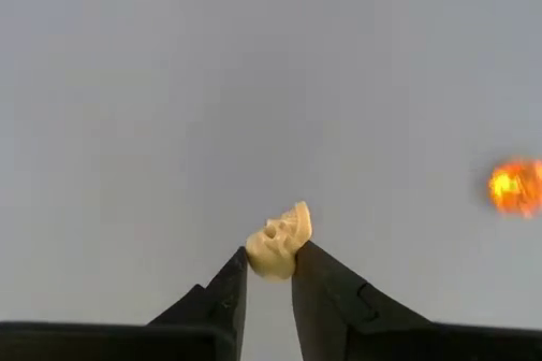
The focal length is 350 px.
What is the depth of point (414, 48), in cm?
14.2
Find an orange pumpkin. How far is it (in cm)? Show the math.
Position in the image: (521, 186)
Edge pixels: (521, 158), (521, 215)
Apparent span = 215 − 158 = 57 px
True span ≈ 2.6 cm
Distance = focal length × true span / apparent span = 350 × 2.6 / 57 = 16.0 cm
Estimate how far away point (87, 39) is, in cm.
13.3
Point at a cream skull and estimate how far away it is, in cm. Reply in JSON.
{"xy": [279, 242], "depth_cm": 10.2}
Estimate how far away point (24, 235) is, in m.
0.152
